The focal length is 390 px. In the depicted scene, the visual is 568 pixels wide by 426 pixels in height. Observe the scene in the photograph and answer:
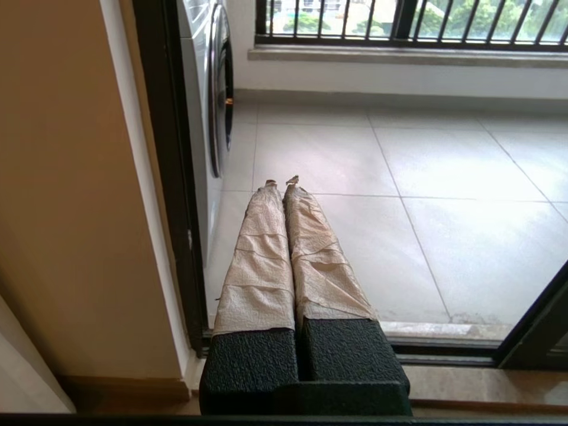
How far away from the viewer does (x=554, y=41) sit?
2.193 metres

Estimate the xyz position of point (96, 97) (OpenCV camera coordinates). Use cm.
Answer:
(-21.1, -13.0, 41.5)

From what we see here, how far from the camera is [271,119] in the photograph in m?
2.054

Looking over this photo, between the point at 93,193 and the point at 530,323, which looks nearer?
the point at 93,193

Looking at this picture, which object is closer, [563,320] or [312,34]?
[563,320]

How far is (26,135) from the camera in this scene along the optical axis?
44.2cm

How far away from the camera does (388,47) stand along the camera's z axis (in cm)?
210.7

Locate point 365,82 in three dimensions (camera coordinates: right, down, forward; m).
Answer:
(0.433, -0.700, 2.121)

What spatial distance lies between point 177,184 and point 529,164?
1.830 m

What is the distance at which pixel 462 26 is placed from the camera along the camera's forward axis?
2.090 meters

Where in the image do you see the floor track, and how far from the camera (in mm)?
(448, 349), 1101 mm

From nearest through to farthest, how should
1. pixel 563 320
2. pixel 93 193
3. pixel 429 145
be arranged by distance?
pixel 93 193 < pixel 563 320 < pixel 429 145

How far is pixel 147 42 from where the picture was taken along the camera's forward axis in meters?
0.456

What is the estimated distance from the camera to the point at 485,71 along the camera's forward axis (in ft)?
6.986

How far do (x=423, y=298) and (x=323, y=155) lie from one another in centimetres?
81.8

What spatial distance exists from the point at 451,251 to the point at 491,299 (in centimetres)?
21.1

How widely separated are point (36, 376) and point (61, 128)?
535mm

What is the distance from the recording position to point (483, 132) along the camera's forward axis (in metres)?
2.068
